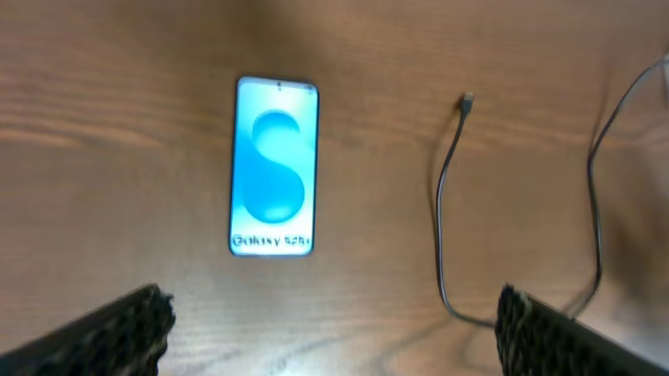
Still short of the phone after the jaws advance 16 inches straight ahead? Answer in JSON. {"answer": false}
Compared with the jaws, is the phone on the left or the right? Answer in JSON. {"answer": "left"}
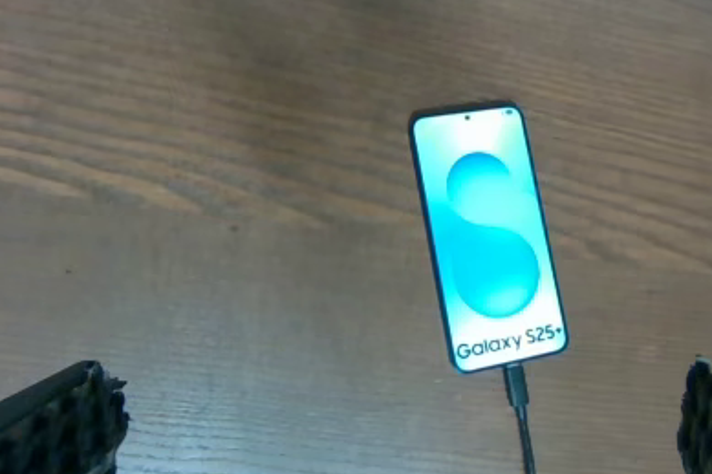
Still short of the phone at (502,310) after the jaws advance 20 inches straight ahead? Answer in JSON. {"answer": false}
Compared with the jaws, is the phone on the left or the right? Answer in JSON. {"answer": "right"}
